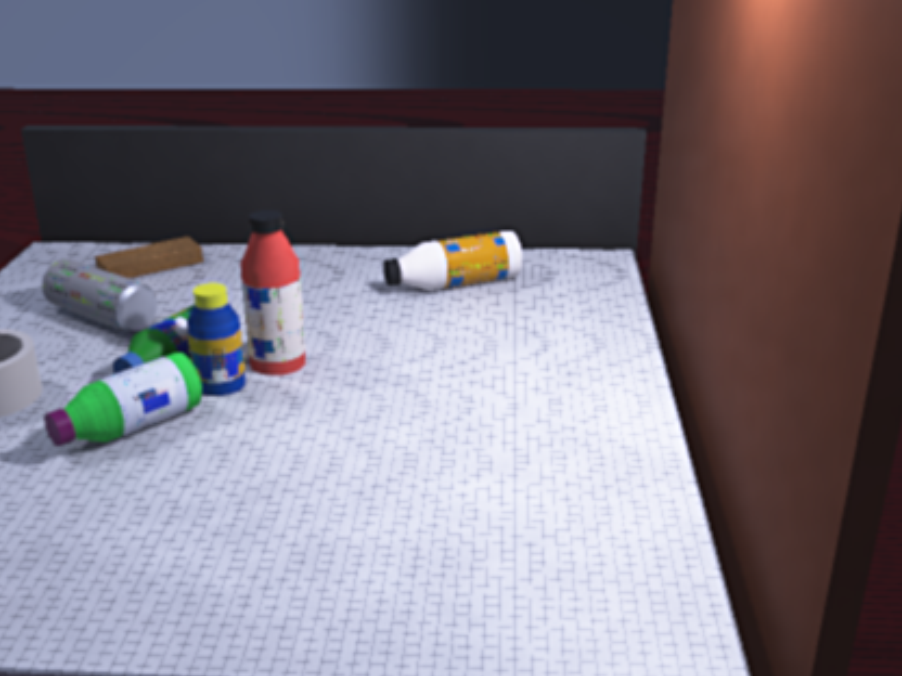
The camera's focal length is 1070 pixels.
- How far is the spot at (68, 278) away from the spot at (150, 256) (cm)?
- around 14.4cm
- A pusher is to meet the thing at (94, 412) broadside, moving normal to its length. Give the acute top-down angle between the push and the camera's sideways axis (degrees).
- around 46 deg
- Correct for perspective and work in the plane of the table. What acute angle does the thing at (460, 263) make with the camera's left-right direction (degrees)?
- around 21 deg
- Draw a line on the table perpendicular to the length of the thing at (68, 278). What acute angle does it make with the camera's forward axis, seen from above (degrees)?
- around 35 deg
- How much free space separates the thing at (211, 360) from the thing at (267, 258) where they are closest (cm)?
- around 1.4cm
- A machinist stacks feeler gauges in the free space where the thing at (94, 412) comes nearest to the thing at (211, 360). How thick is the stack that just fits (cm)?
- around 1.9cm
